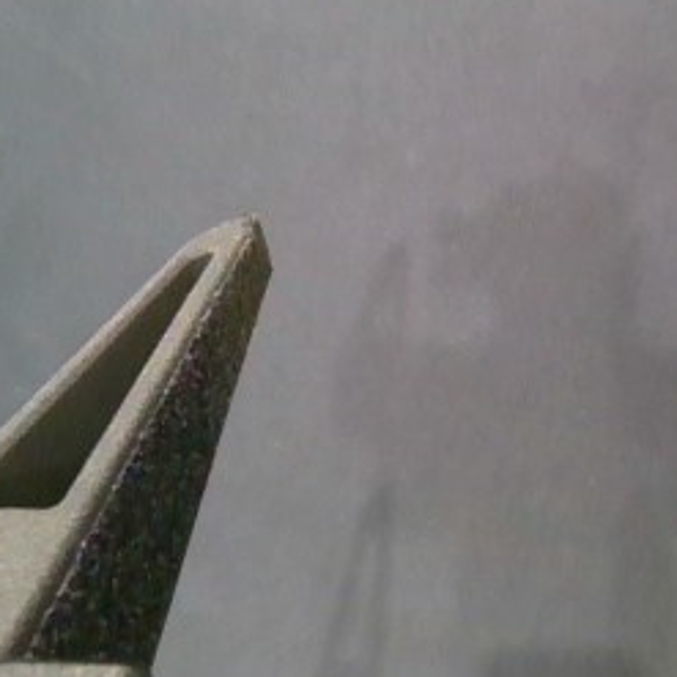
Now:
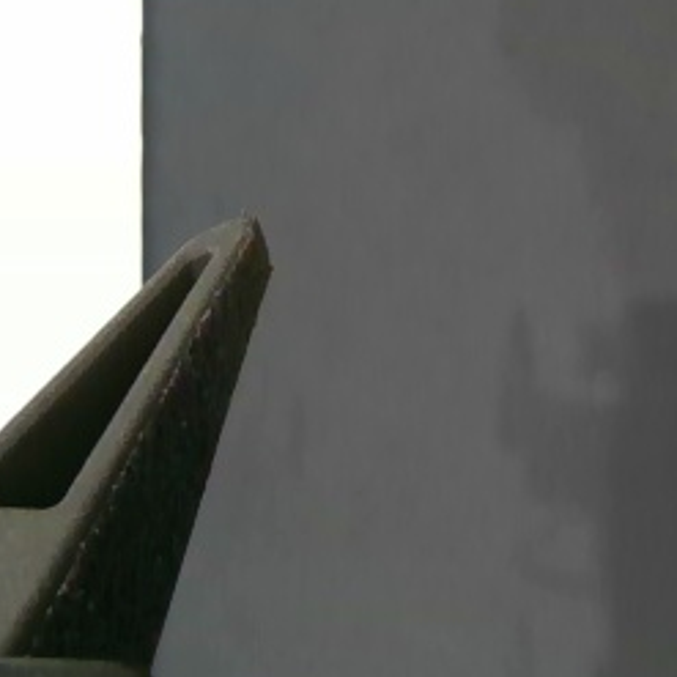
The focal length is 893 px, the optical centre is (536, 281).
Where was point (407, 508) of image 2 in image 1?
hidden
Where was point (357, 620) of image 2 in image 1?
hidden
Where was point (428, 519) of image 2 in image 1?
hidden
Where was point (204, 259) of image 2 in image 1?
on the gripper
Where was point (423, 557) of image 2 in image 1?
hidden
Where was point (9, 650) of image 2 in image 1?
on the gripper
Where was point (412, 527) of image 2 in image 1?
hidden
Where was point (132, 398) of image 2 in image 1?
on the gripper
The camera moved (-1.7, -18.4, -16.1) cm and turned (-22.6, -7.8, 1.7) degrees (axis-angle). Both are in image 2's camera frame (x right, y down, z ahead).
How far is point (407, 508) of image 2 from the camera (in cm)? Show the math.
Same point in image 1: hidden, so can't triangulate
Depth by eye ~ 43.0 cm
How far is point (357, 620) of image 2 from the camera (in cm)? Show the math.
Same point in image 1: hidden, so can't triangulate
Depth by eye ~ 43.5 cm
